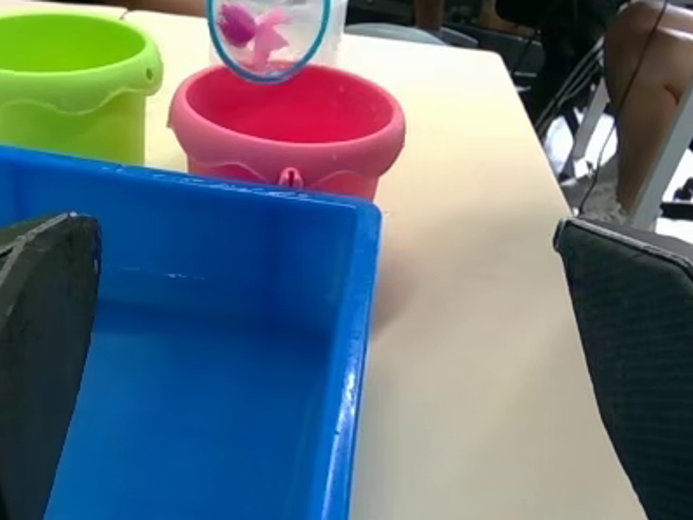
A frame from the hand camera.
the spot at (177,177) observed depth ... 27.6 cm
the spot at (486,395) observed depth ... 30.3 cm
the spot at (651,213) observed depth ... 136.5 cm
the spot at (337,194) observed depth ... 29.7 cm
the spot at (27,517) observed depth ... 6.7 cm
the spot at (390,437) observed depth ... 27.3 cm
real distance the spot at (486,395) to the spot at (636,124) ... 116.6 cm
